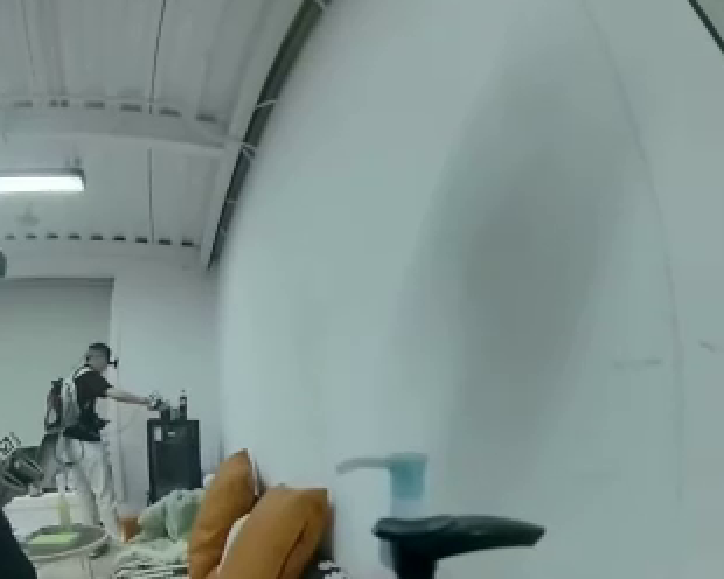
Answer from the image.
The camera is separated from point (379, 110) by 28.7 inches.
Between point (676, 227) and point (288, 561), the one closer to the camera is point (676, 227).
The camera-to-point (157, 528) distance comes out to 55.3 inches.
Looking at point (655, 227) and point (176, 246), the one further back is point (176, 246).
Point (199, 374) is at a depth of 135.9 inches.
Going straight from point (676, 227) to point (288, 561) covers 30.8 inches.
